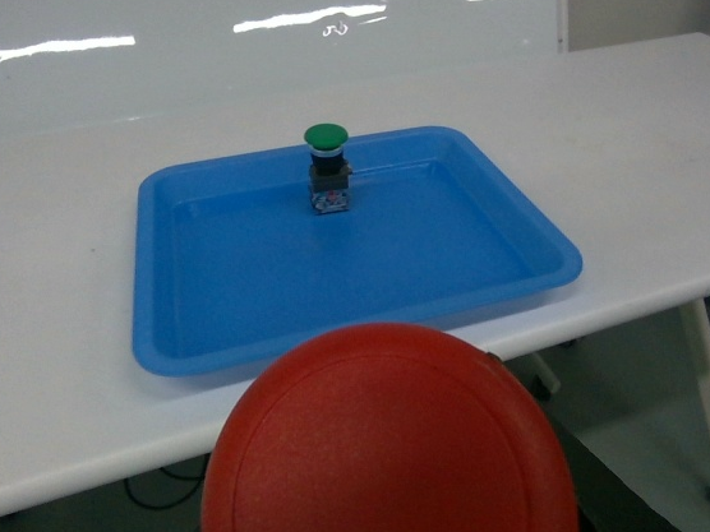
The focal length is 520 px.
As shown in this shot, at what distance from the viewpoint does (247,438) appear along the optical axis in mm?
64

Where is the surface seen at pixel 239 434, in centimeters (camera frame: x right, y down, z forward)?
(-1.5, 2.1, 6.5)

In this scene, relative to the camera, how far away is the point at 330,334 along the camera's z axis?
72 mm

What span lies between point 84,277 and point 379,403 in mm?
429

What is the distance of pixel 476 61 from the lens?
0.781 meters

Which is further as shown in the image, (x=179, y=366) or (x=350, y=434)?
(x=179, y=366)

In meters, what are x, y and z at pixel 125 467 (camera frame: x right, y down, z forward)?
(-0.138, 0.122, 0.309)

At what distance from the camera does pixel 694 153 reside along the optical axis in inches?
22.38

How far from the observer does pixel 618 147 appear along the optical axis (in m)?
0.579

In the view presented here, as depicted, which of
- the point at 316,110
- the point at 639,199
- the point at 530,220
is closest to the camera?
the point at 530,220

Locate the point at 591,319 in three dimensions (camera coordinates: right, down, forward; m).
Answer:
(0.176, 0.040, 0.380)

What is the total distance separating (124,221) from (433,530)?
0.487m

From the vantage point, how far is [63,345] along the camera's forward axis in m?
0.373

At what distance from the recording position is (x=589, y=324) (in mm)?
380

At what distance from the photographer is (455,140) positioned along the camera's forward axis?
53.0 centimetres

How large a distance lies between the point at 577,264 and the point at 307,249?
21.4 centimetres

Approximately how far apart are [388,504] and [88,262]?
1.468 ft

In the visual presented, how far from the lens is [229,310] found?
15.29 inches

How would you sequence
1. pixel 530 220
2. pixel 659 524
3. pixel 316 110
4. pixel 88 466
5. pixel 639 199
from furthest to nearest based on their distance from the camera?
pixel 316 110
pixel 639 199
pixel 530 220
pixel 88 466
pixel 659 524

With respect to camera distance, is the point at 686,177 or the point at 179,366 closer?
the point at 179,366

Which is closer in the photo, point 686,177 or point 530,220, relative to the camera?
point 530,220

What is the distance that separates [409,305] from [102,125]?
19.17 inches

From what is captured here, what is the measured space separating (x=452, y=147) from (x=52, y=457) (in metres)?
0.431
